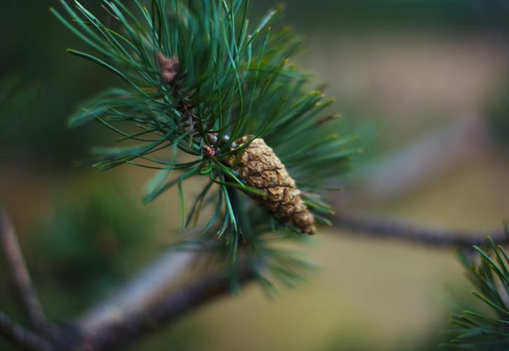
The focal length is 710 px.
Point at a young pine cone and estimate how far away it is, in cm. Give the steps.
Location: (271, 183)
Endpoints: (236, 140), (312, 233)
Apparent size = √((312 - 236)² + (233 - 140)²) = 120 px
Physical size ≈ 4.3 cm
Depth = focal length × physical size / apparent size = 710 × 4.3 / 120 = 25.4 cm
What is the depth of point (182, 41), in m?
0.25
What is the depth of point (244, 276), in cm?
33.2
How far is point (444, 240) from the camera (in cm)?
32.0
